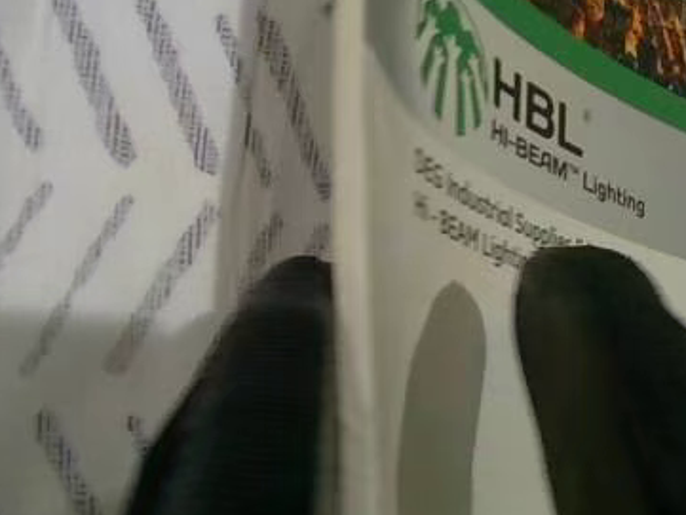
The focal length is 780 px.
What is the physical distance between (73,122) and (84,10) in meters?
0.019

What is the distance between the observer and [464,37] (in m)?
0.136

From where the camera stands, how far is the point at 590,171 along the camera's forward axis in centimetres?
14.8

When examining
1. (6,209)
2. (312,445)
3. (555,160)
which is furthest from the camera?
(555,160)

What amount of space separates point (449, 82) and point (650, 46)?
0.058 metres

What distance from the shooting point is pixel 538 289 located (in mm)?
87

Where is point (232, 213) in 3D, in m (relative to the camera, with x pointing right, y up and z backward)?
(-0.019, 0.007, -0.132)

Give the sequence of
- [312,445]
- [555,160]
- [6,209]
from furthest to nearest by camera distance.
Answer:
1. [555,160]
2. [6,209]
3. [312,445]

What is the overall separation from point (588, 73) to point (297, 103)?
60 millimetres

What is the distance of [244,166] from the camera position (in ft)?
0.437

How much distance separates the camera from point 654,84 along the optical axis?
16.1 centimetres

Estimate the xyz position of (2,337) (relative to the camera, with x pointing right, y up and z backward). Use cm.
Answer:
(-5.1, -1.2, -11.8)

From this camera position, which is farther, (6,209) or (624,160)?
(624,160)

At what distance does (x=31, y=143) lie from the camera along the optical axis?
0.120 meters

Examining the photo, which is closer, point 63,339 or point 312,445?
point 312,445

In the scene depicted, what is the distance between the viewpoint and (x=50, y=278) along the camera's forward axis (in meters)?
0.121

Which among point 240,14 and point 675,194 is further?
point 675,194

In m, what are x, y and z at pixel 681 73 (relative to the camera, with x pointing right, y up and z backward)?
(0.077, 0.042, -0.167)

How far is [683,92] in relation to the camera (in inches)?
6.54

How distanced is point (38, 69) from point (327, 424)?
0.272 feet

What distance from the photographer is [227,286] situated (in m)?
0.131

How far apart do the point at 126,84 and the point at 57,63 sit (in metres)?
0.011
